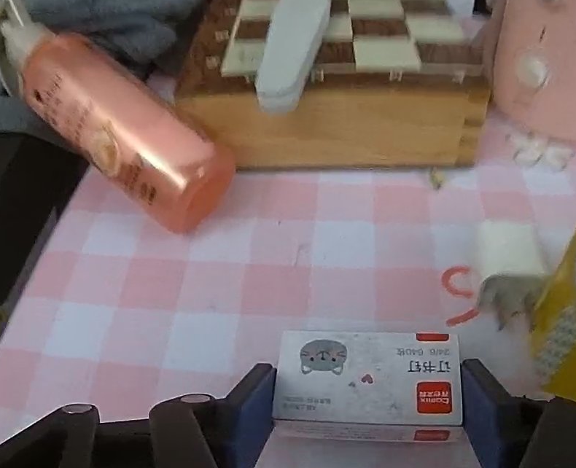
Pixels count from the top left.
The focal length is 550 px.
the surface at <457, 128> to the surface at <291, 108> straight line	80 mm
Euclidean the surface at <65, 47>–the small white staple box at <370, 385>	193 mm
shallower of the small white staple box at <370, 385> and the surface at <65, 47>	the small white staple box at <370, 385>
distance from camera to the surface at <438, 151>	245 mm
farther object (the surface at <452, 197> | the surface at <291, 108>)	the surface at <452, 197>
nearer the camera, the surface at <547, 387> or the surface at <457, 128>	the surface at <547, 387>
the surface at <547, 387>–the surface at <452, 197> distance	103 mm
